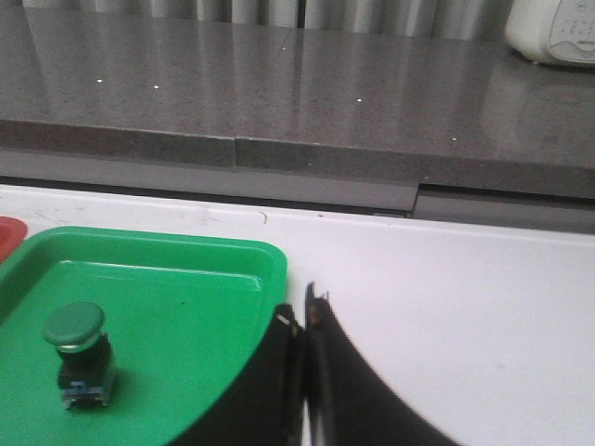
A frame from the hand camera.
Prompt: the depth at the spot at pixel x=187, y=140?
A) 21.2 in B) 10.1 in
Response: A

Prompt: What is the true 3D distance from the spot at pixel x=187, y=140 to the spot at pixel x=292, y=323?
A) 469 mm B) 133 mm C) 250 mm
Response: A

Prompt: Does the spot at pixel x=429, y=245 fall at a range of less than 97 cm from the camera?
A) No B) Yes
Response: B

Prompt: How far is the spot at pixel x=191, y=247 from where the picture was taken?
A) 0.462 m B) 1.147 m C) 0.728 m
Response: A

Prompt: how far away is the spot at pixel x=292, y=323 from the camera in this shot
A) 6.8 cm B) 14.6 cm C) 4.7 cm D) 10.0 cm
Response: D

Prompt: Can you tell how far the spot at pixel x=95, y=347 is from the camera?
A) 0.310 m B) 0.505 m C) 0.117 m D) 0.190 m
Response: A

